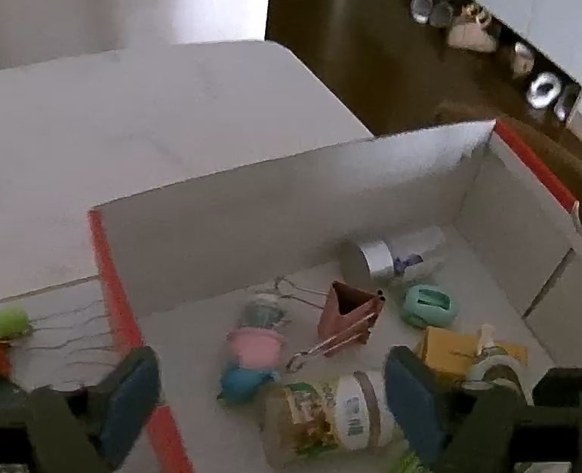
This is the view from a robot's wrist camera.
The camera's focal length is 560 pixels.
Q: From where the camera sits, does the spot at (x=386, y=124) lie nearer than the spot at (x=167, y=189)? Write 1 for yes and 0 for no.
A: 0
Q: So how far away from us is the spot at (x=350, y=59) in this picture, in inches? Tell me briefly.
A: Around 79.0 inches.
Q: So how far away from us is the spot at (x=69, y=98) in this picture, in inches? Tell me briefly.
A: About 19.5 inches.
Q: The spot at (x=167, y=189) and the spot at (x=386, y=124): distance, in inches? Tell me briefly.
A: 61.4 inches
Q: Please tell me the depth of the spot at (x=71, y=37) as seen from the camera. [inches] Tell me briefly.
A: About 44.8 inches.
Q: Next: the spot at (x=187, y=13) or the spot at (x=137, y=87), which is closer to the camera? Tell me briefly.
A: The spot at (x=137, y=87).
